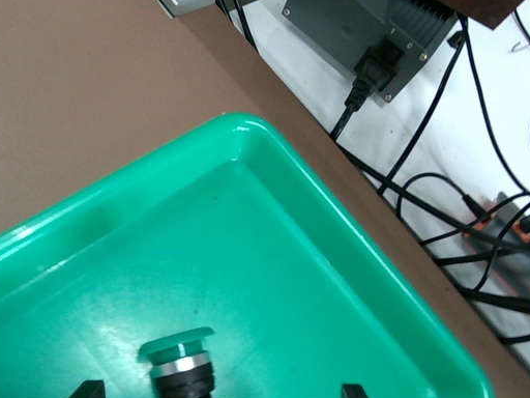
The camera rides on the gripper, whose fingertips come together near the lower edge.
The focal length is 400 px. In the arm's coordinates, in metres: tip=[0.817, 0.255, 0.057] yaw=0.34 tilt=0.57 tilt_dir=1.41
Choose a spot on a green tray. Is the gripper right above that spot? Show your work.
Green tray: pixel (216, 232)
Spot straight below the gripper: (209, 395)
Gap right in the image ≈ 0.007 m
Gap up in the image ≈ 0.096 m
Image right, in the arm's axes = (cos(yaw), sin(yaw)) = (cos(0.34), sin(0.34)) = (0.943, 0.333)
Image up, in the arm's axes = (-sin(yaw), cos(yaw)) = (-0.333, 0.943)
Move = gap right × image right + gap up × image up = 0.007 × (0.943, 0.333) + 0.096 × (-0.333, 0.943) = (-0.025, 0.093) m
Goal = tip + move = (0.817, 0.255) + (-0.025, 0.093) = (0.792, 0.348) m
Length of the move = √((-0.025)² + 0.093²) = 0.096 m
Lined up (within 0.02 m)? 0.096 ≥ 0.02, so no
